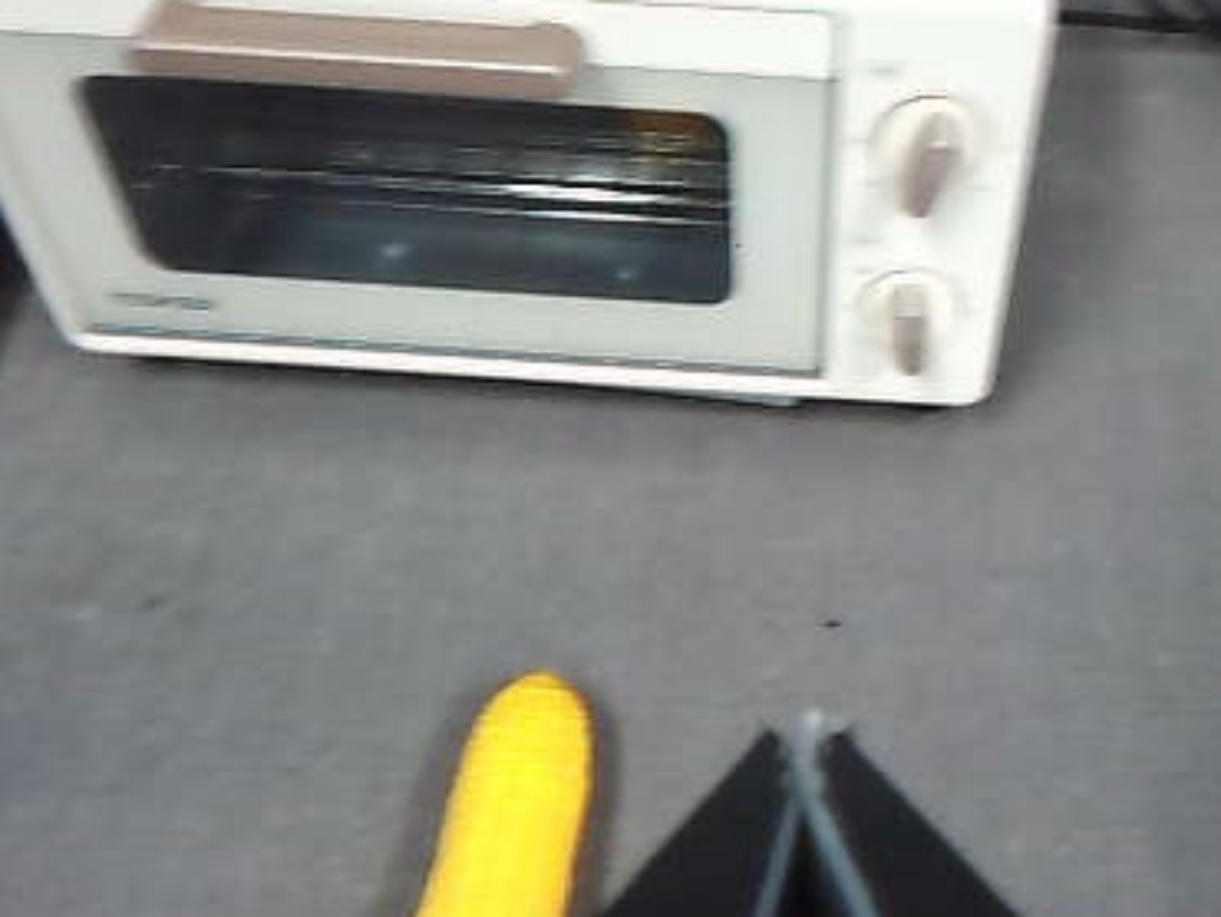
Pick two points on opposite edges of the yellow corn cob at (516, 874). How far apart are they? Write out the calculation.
Physical size ≈ 4.3 cm
Edge pixels: (435, 848), (570, 892)
Size in the image = √((570 − 435)² + (892 − 848)²) = 142 px
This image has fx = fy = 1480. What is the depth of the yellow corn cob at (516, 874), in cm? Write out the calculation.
Depth = focal length × physical size ÷ size in the image = 1480 × 4.3 ÷ 142 = 44.8 cm
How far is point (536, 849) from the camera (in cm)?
44.4
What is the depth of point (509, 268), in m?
0.561
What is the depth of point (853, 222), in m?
0.516
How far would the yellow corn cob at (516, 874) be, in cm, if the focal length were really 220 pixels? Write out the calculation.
Depth = focal length × physical size ÷ size in the image = 220 × 4.3 ÷ 142 = 6.7 cm
